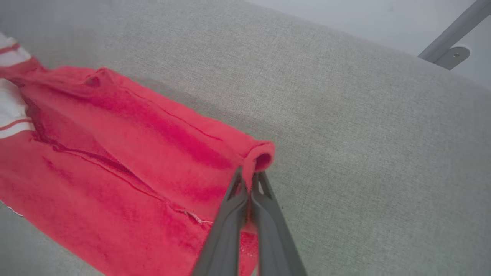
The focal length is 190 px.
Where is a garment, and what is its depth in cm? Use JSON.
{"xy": [118, 173], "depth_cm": 18.6}
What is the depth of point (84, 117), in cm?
19.7
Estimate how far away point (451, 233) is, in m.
0.179
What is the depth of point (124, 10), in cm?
28.3
